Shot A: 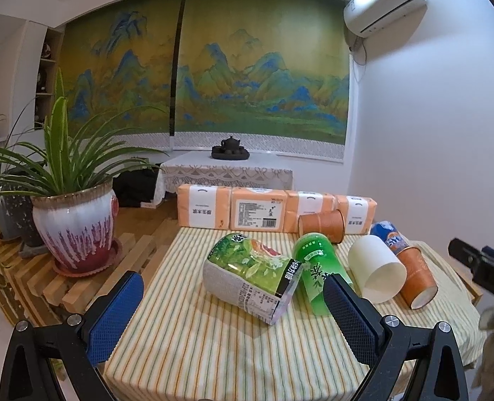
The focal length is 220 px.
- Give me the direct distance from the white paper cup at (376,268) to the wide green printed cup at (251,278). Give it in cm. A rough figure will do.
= 17
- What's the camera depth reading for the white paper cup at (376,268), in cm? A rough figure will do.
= 25
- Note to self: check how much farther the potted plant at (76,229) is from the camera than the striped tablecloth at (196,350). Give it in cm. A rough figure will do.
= 5
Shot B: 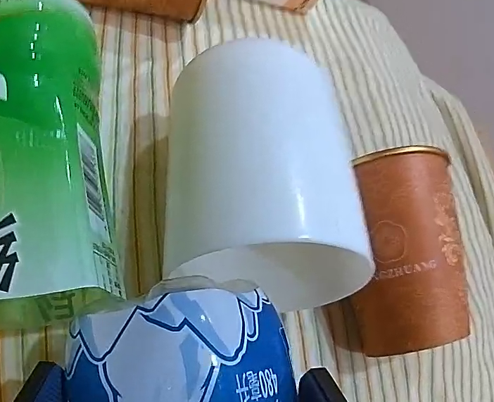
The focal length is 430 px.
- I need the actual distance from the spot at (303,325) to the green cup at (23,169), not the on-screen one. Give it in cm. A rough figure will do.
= 14
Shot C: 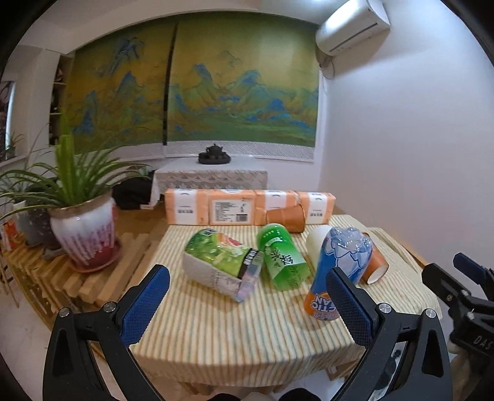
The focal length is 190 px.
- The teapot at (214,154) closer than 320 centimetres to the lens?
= Yes
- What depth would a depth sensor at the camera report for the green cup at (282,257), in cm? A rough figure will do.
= 28
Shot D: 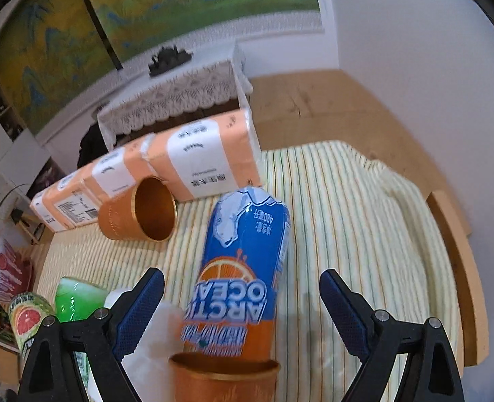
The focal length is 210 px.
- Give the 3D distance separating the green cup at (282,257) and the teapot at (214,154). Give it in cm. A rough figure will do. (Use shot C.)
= 119
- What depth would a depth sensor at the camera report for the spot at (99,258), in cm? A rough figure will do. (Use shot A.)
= 30
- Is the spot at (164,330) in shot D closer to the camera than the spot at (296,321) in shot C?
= Yes
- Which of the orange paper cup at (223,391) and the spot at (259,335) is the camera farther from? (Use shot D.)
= spot at (259,335)
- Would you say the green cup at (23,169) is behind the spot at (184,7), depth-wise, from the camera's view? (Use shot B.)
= No
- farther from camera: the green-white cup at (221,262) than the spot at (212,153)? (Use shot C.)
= No
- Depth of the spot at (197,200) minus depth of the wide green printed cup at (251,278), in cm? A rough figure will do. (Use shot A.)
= 23
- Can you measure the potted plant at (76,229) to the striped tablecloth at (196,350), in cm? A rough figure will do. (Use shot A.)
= 23
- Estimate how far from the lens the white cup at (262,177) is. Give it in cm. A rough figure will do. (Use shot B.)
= 13
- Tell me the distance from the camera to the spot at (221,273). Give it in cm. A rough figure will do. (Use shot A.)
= 23
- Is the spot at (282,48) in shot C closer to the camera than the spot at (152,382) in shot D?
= No
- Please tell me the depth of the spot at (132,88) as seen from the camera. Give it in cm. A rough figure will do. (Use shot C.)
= 135
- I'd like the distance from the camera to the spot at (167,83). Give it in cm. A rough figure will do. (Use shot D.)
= 74
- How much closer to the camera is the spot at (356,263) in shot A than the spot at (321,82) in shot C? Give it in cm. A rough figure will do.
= 122
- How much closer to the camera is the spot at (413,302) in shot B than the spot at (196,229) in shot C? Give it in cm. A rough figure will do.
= 29
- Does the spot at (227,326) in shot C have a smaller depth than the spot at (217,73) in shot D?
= Yes
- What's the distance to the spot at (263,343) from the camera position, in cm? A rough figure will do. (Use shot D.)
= 10
